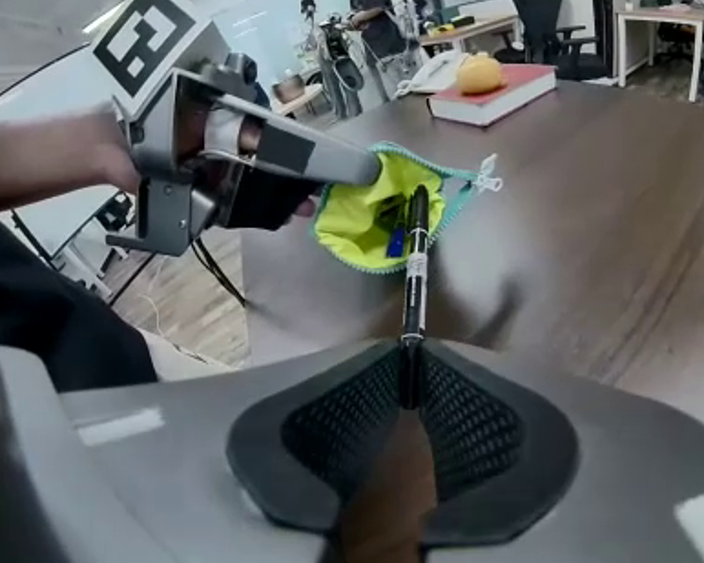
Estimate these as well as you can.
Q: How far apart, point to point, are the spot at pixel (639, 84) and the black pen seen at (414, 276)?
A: About 3.387 metres apart.
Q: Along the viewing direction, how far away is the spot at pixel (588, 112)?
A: Around 0.304 metres.
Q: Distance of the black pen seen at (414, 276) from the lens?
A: Maybe 0.130 metres.
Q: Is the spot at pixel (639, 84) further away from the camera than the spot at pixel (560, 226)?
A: Yep
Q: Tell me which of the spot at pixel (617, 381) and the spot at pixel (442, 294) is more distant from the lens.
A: The spot at pixel (442, 294) is the farther one.
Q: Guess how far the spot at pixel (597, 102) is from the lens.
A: Maybe 0.307 metres.
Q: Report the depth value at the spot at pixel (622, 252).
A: 0.174 metres or so.
